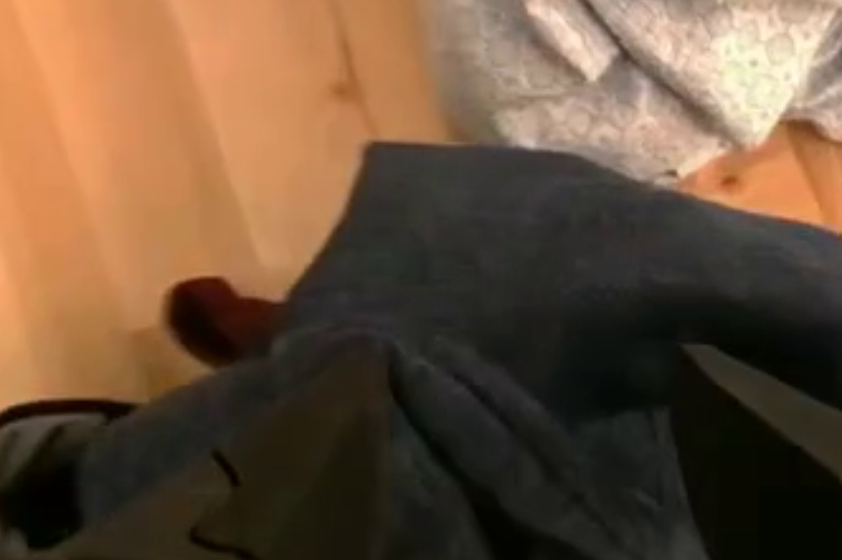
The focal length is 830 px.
Along the viewing direction, how far away is the dark teal cloth at (549, 429)?
[A] 260 millimeters
[B] 395 millimeters
[C] 112 millimeters
[D] 171 millimeters
C
Horizontal and vertical move so the jaws point at the dark teal cloth at (549, 429)?
1 millimeter to the right, then 7 millimeters down
